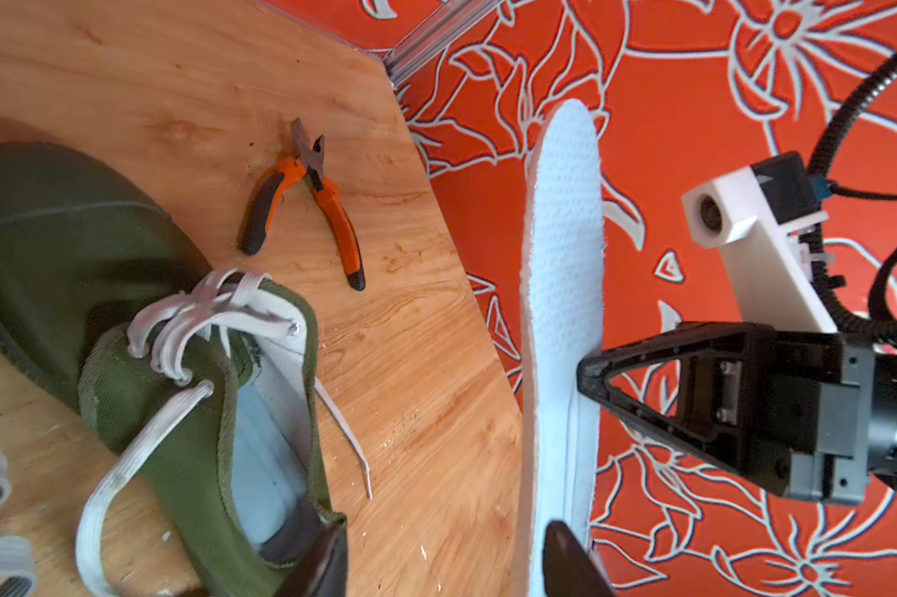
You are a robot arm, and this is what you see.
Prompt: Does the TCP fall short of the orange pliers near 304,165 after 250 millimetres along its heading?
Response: yes

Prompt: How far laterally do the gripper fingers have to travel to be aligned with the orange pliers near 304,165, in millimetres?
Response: Should be 128 millimetres to the left.

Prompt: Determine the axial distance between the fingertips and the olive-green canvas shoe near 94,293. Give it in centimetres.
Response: About 12 centimetres along the axis.

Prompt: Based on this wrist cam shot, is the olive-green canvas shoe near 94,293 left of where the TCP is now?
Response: yes

